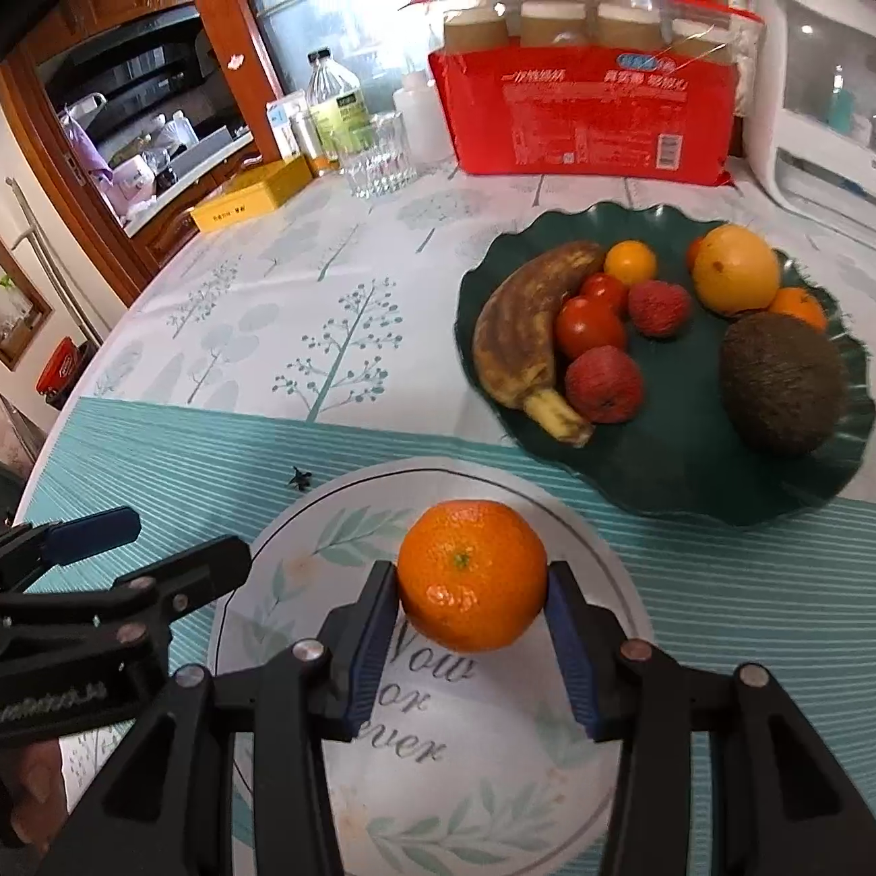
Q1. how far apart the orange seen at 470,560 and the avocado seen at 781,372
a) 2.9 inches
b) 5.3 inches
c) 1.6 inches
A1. b) 5.3 inches

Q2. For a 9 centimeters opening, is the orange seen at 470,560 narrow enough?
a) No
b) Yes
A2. b) Yes

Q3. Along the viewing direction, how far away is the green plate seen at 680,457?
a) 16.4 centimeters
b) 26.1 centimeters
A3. a) 16.4 centimeters

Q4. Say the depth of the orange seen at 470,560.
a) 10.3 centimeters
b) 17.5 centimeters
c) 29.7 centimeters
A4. a) 10.3 centimeters

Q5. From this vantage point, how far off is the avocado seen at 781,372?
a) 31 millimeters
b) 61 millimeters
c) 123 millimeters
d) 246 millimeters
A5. c) 123 millimeters

